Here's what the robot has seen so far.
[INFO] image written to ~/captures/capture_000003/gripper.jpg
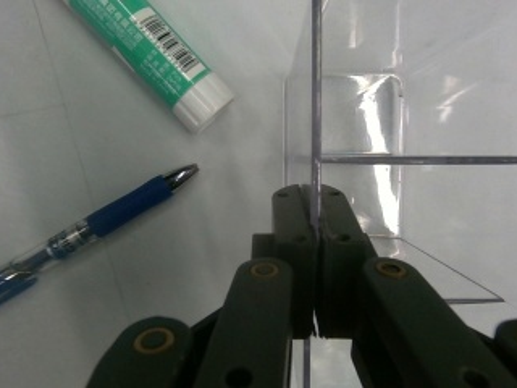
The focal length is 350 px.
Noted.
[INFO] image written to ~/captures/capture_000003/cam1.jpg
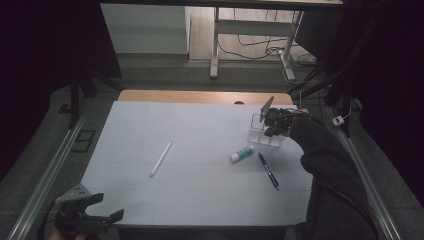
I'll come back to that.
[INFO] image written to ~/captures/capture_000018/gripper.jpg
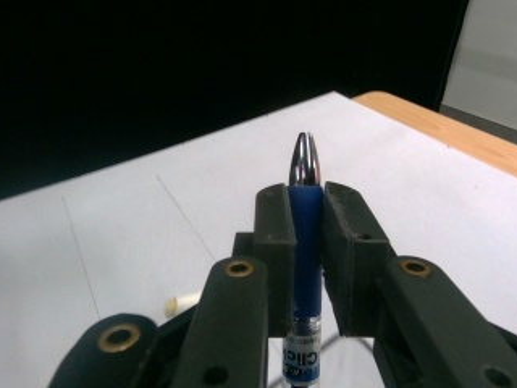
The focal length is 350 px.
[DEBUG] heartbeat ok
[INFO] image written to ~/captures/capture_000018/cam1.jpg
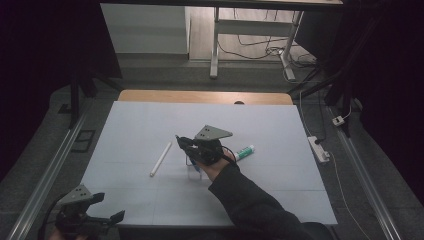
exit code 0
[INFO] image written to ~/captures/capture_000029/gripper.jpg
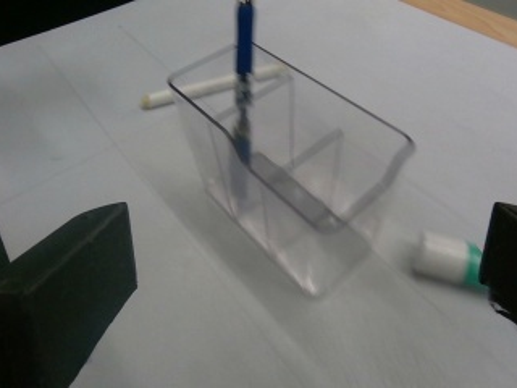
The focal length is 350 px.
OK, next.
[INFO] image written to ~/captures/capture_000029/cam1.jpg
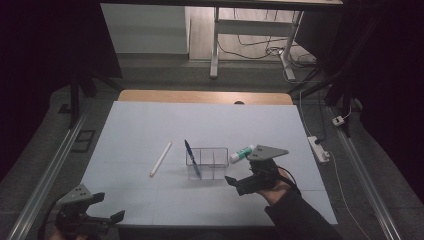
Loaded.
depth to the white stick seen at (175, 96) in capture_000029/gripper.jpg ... 20 centimetres.
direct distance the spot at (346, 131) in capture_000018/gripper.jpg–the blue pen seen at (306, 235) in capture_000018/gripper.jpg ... 36 centimetres.
